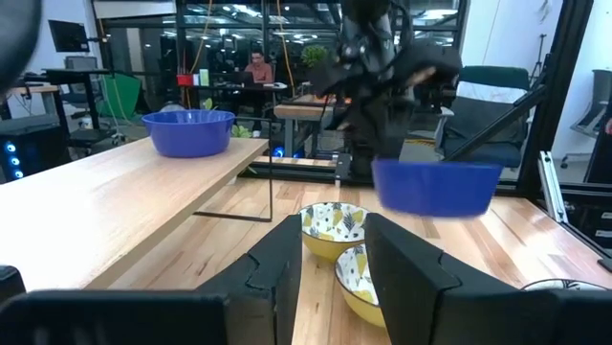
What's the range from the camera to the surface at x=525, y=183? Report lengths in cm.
67.8 cm
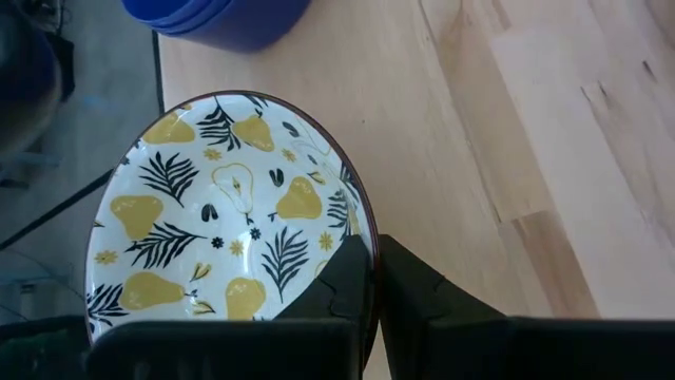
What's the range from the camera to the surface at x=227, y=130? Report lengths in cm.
12.7 cm
